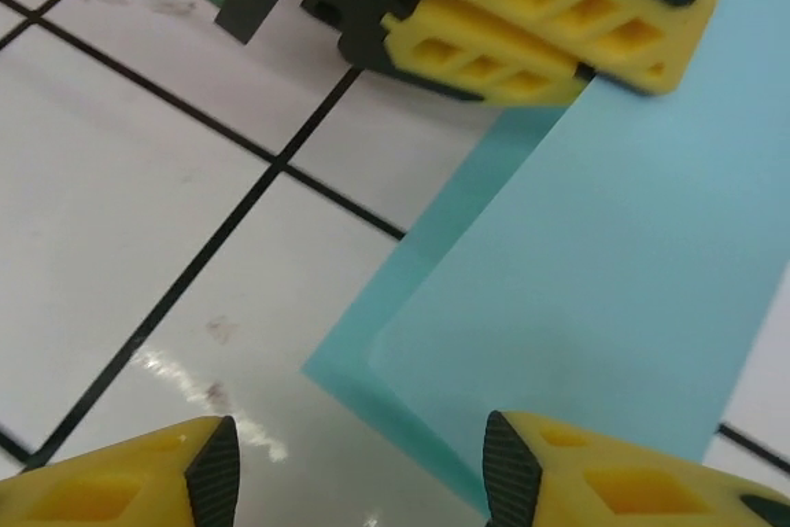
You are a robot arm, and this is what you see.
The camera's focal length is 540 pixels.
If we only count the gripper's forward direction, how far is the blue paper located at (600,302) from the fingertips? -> 29 millimetres.
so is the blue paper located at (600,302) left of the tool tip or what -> No.
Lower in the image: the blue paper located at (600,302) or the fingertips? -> The fingertips.
